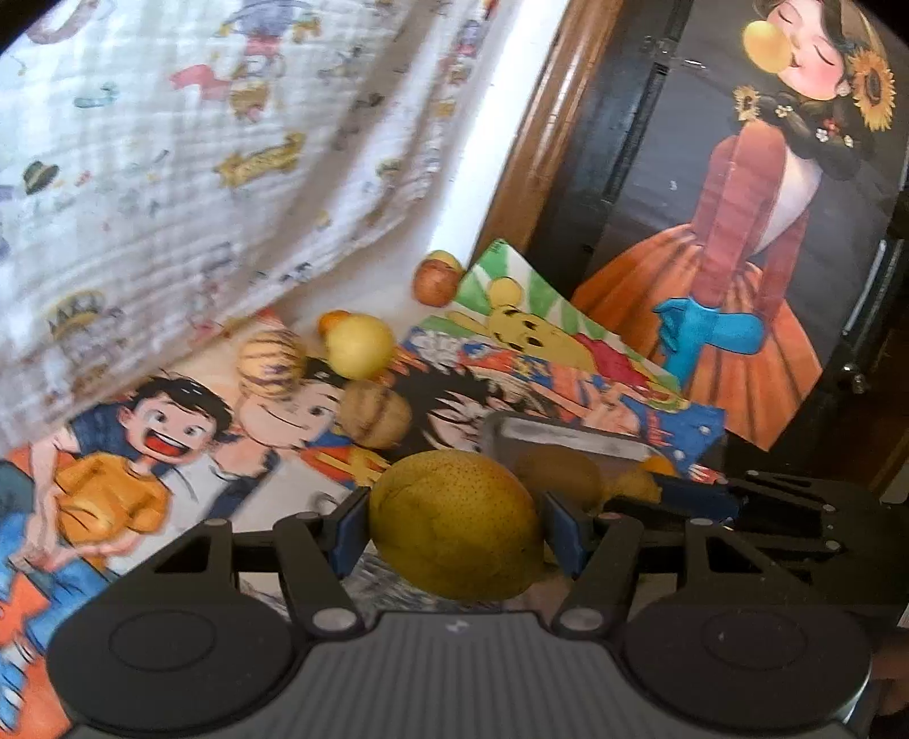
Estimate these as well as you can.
Tell me how far it is between the large yellow-green pear near [455, 523] and the striped melon near [271, 364]. -> 20.5 cm.
The apple: how wide? -> 6.1 cm.
Which is more close to camera, the brown fruit or the lemon? -> The brown fruit.
Next, the distance between the printed cloth near [171, 171] and the brown fruit near [560, 475]. -> 29.8 cm.
